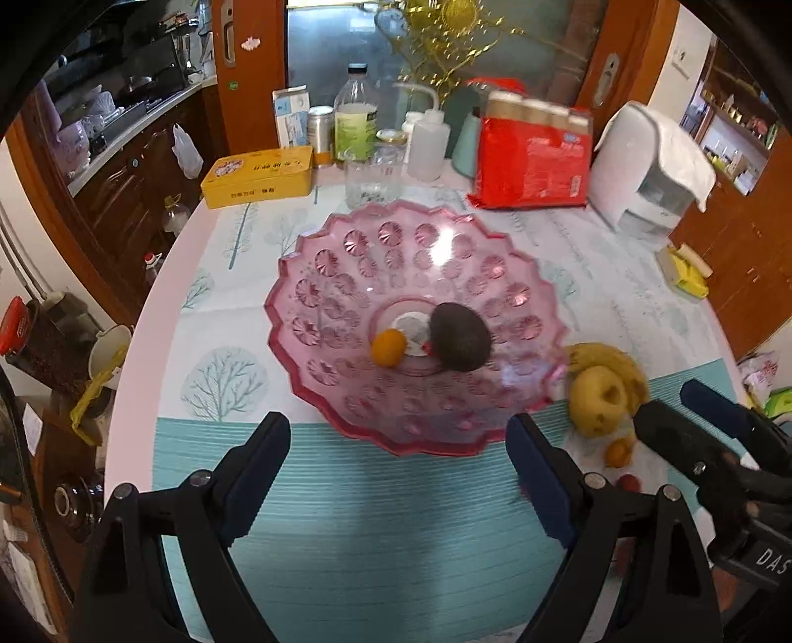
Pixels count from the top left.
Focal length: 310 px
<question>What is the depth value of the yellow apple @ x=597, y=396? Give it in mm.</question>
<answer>Roughly 245 mm</answer>
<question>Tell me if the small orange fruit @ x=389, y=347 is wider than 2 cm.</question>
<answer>Yes</answer>
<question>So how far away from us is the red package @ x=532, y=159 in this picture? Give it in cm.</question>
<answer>Roughly 39 cm</answer>
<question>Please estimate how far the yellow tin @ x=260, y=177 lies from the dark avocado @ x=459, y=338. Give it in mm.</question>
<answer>Roughly 381 mm</answer>
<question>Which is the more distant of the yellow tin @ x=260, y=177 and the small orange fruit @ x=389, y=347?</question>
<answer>The yellow tin</answer>
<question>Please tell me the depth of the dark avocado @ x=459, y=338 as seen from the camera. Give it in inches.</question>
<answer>Roughly 10 in</answer>
